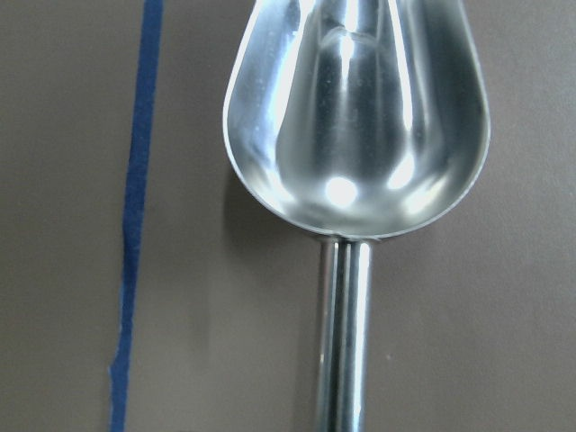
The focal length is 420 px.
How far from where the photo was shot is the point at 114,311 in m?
0.194

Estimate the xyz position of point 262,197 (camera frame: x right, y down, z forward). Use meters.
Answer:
(-0.010, -0.006, 0.150)

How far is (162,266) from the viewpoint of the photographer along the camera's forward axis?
0.195 meters

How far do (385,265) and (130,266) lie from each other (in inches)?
4.69

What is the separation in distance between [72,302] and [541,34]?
0.843ft

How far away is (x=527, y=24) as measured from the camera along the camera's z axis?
199mm

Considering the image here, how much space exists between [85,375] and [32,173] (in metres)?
0.099

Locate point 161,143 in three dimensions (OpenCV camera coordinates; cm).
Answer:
(-6.1, -3.4, 20.0)

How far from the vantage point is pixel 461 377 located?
18.8 cm

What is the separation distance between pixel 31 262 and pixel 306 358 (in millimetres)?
138

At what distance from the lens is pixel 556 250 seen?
0.627 feet

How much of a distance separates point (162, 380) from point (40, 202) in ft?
0.335

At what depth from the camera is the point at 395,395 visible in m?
0.188

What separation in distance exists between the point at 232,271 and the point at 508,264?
0.417 feet

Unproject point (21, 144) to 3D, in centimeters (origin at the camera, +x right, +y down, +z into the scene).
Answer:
(-13.0, -3.4, 20.2)

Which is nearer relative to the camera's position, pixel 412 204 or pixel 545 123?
pixel 412 204

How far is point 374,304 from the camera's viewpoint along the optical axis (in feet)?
0.628

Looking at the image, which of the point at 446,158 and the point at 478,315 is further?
the point at 478,315

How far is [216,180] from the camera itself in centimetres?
19.8

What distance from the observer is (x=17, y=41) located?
206 millimetres
